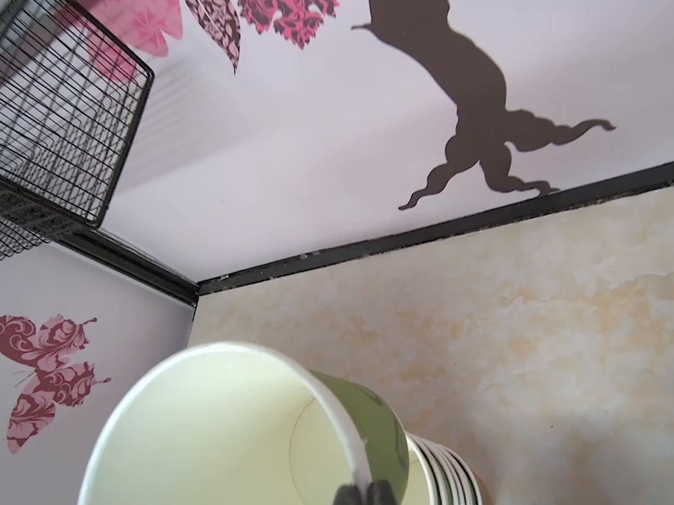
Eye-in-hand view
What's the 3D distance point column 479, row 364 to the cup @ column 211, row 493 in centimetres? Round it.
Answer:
Approx. 35 cm.
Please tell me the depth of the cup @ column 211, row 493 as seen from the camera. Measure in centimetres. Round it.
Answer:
Approx. 14 cm.
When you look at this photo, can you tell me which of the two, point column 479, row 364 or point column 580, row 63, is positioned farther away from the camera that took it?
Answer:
Point column 479, row 364.
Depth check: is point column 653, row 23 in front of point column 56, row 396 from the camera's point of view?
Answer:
Yes.
